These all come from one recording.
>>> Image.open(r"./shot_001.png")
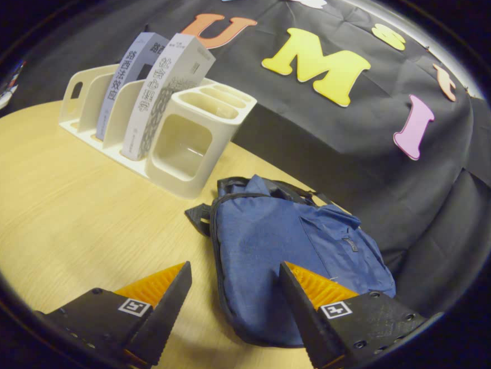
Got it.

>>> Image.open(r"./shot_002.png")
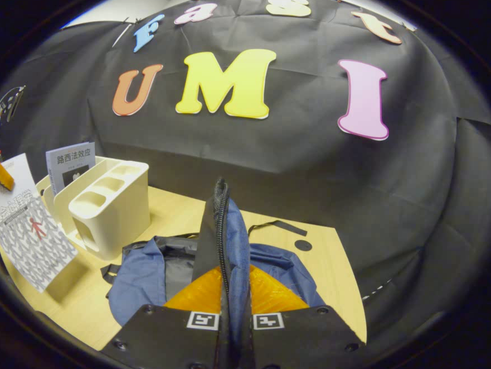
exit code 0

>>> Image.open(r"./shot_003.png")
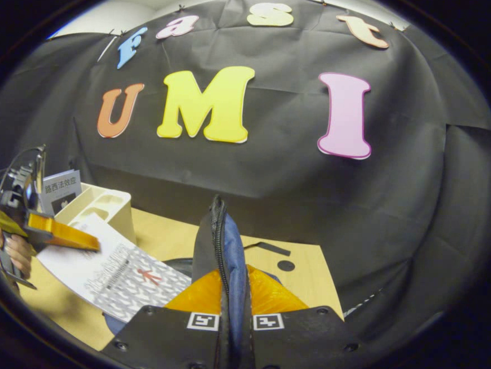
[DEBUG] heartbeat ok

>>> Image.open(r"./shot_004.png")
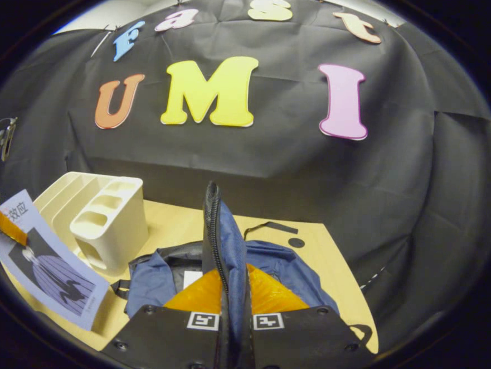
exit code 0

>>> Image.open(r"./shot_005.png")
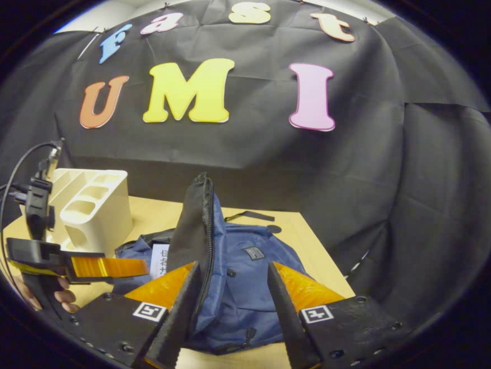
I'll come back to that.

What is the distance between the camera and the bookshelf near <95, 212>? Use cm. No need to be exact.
26 cm.
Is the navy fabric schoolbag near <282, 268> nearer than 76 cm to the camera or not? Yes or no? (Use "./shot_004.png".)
Yes.
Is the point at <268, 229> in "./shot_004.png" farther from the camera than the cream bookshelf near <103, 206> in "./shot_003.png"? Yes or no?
Yes.
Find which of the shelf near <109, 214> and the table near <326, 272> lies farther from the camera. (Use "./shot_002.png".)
The table.
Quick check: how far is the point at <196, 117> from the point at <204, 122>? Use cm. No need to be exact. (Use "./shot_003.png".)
4 cm.
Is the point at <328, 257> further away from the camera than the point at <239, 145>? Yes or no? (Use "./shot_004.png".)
No.
